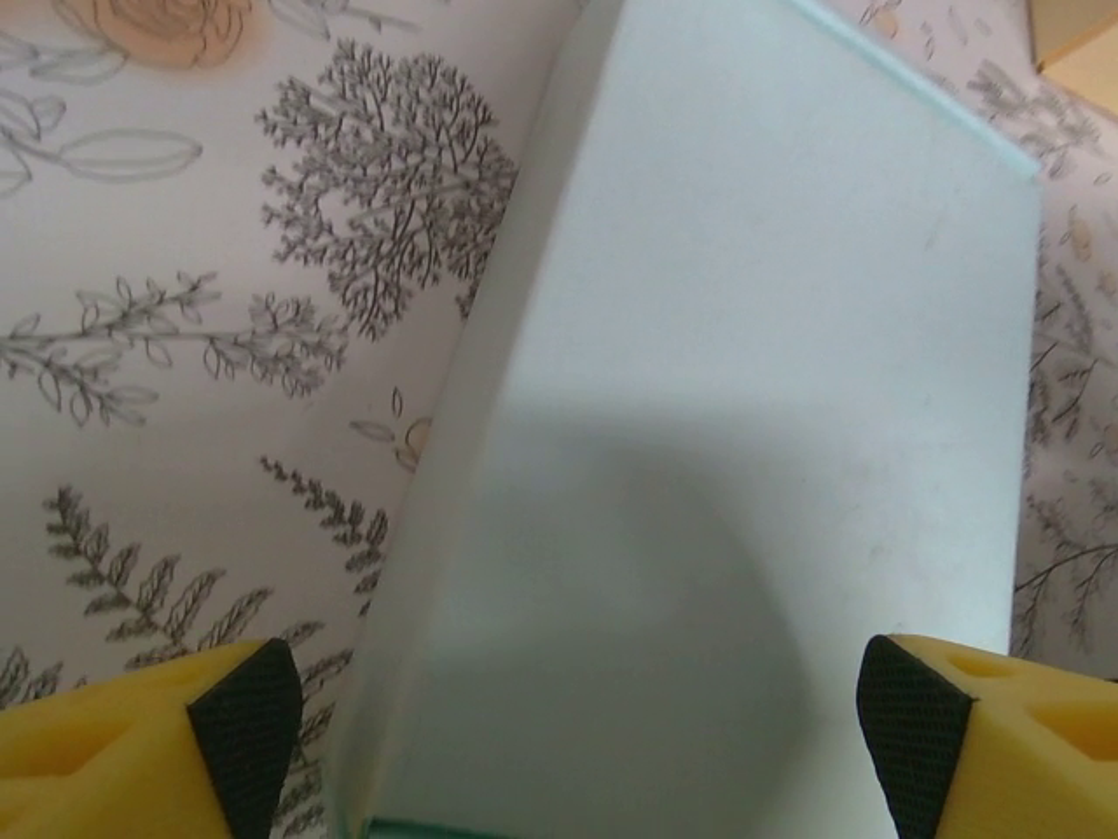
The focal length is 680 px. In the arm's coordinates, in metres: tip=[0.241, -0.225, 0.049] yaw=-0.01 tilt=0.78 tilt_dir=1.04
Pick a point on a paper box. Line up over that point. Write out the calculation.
Paper box: at (1073, 30)
Going straight down, the gripper lands at: (578, 669)
Error right in the picture ≈ 0.191 m
Error up in the picture ≈ 0.182 m
Picture right, in the arm's axes = (cos(yaw), sin(yaw)) = (cos(-0.01), sin(-0.01)) = (1.000, -0.010)
Picture up, in the arm's axes = (-sin(yaw), cos(yaw)) = (0.010, 1.000)
Move = error right × picture right + error up × picture up = 0.191 × (1.000, -0.010) + 0.182 × (0.010, 1.000) = (0.193, 0.180) m
Goal = tip + move = (0.241, -0.225) + (0.193, 0.180) = (0.434, -0.045) m
Distance to move = √(0.193² + 0.180²) = 0.264 m
Already lined up (within 0.02 m)? 0.264 ≥ 0.02, so no
